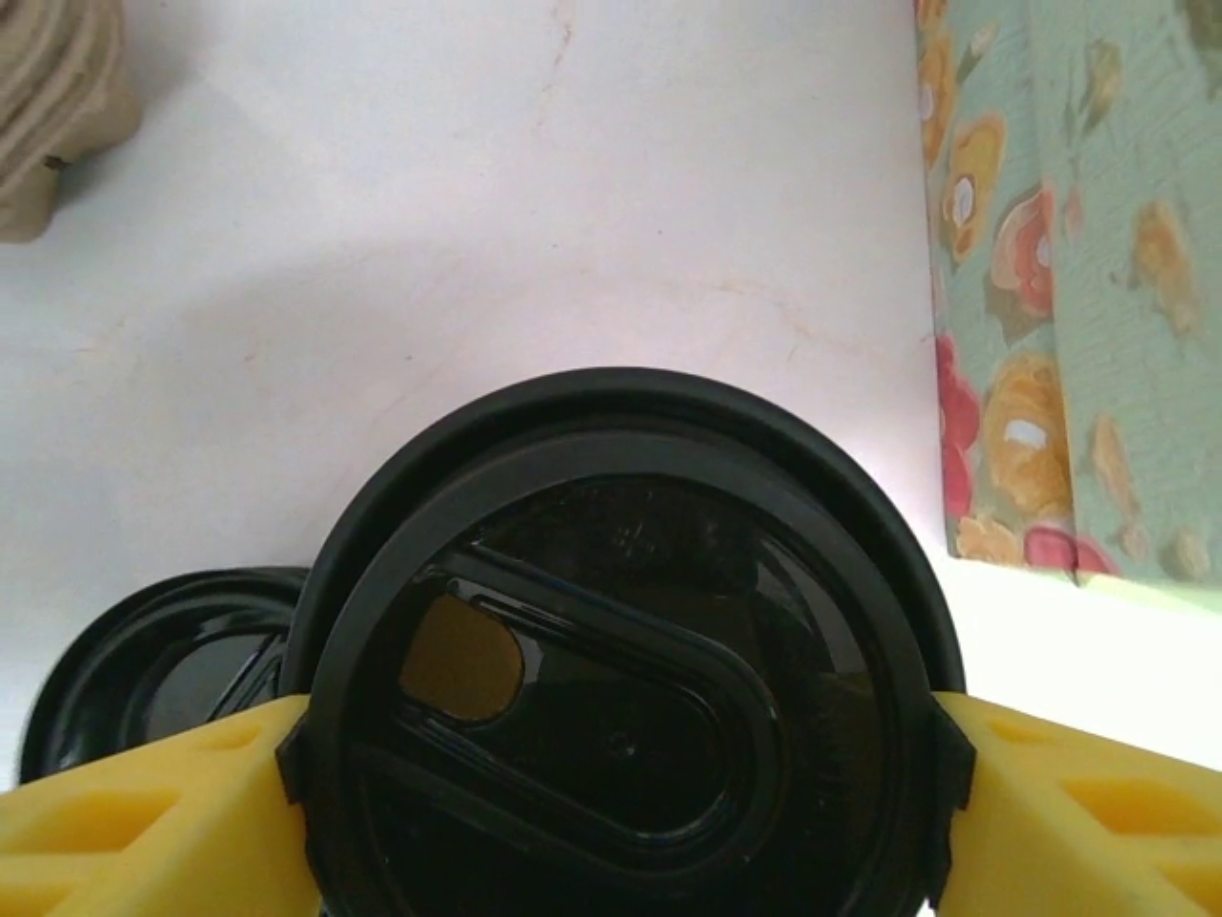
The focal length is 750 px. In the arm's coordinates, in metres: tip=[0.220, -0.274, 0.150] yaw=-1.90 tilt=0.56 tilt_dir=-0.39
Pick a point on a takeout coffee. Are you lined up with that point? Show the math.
Takeout coffee: at (631, 707)
Going straight down, the gripper lands at: (624, 737)
Error right in the picture ~ 0.001 m
Error up in the picture ~ 0.004 m
Picture right, in the arm's axes = (cos(yaw), sin(yaw)) = (cos(-1.90), sin(-1.90)) = (-0.323, -0.946)
Picture up, in the arm's axes = (-sin(yaw), cos(yaw)) = (0.946, -0.323)
Move = error right * picture right + error up * picture up = 0.001 * (-0.323, -0.946) + 0.004 * (0.946, -0.323) = (0.003, -0.002) m
New position = tip + move = (0.220, -0.274) + (0.003, -0.002) = (0.223, -0.276) m
Distance to move = sqrt(0.003**2 + (-0.002)**2) = 0.004 m
Lined up (within 0.02 m)? 0.004 < 0.02, so yes
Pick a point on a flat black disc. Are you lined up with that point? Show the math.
Flat black disc: at (153, 669)
Going straight down, the gripper lands at: (624, 737)
Error right in the picture ~ -0.109 m
Error up in the picture ~ -0.006 m (measured in the arm's xy plane; from this camera angle, the point appears above the landing spot)
Picture right, in the arm's axes = (cos(yaw), sin(yaw)) = (cos(-1.90), sin(-1.90)) = (-0.323, -0.946)
Picture up, in the arm's axes = (-sin(yaw), cos(yaw)) = (0.946, -0.323)
Move = error right * picture right + error up * picture up = -0.109 * (-0.323, -0.946) + (-0.006) * (0.946, -0.323) = (0.030, 0.105) m
New position = tip + move = (0.220, -0.274) + (0.030, 0.105) = (0.250, -0.169) m
Distance to move = sqrt(0.030**2 + 0.105**2) = 0.109 m
Lined up (within 0.02 m)? 0.109 >= 0.02, so no
